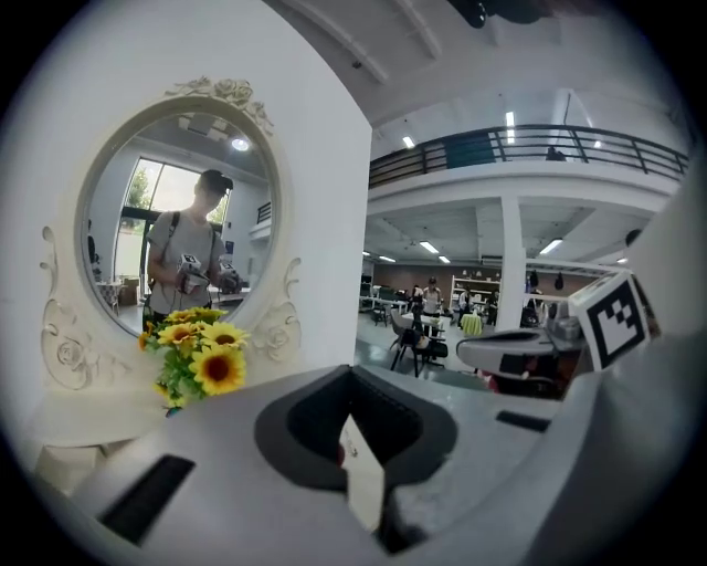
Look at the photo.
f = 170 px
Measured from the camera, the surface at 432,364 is 2.366 m away.
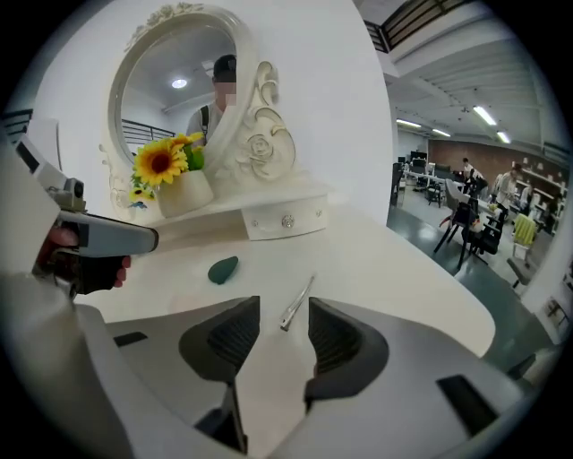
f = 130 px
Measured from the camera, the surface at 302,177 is 0.334 m away.
